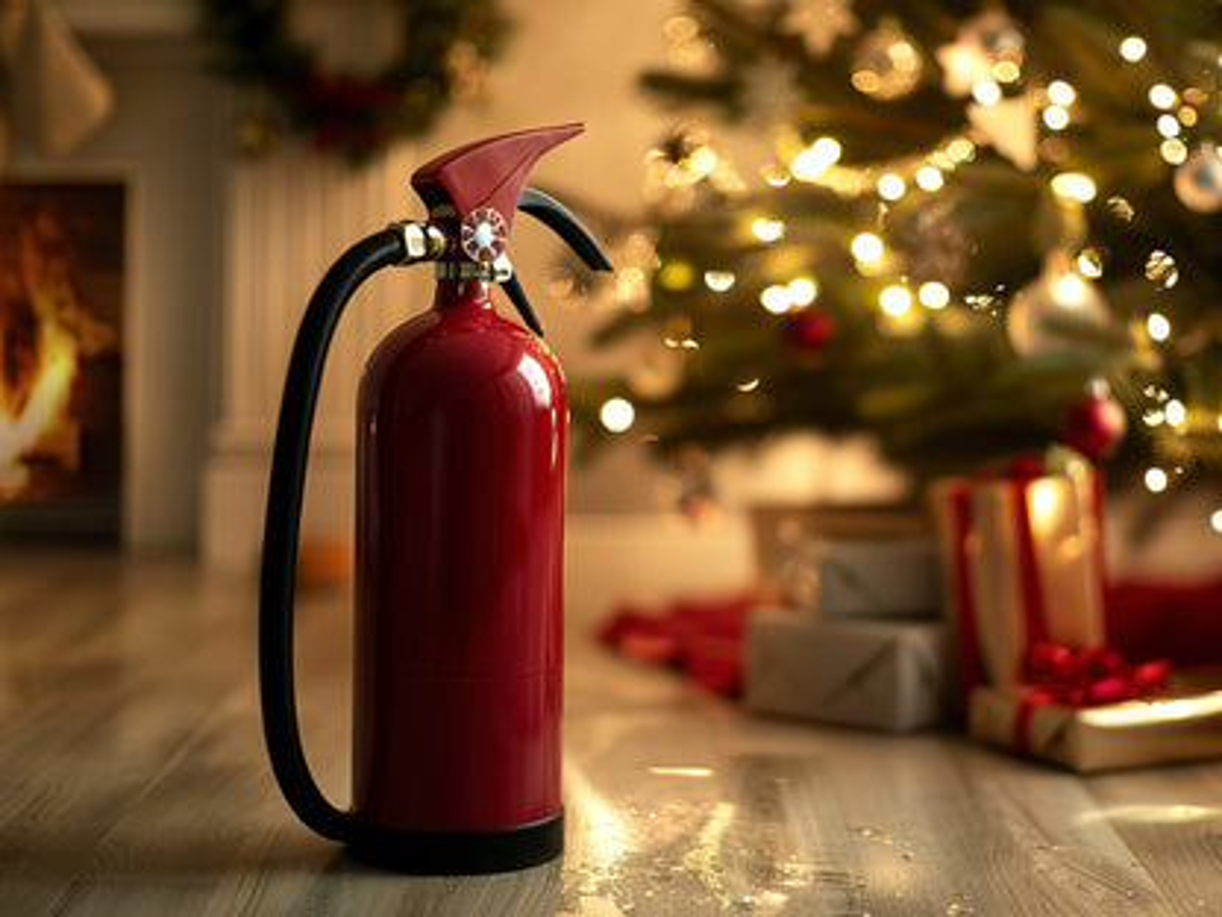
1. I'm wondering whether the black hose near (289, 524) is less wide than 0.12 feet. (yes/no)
yes
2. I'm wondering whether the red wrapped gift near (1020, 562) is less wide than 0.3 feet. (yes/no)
no
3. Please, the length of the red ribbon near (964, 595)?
I'd say 0.7 feet.
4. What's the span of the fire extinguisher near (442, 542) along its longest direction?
I'd guess 1.7 feet.
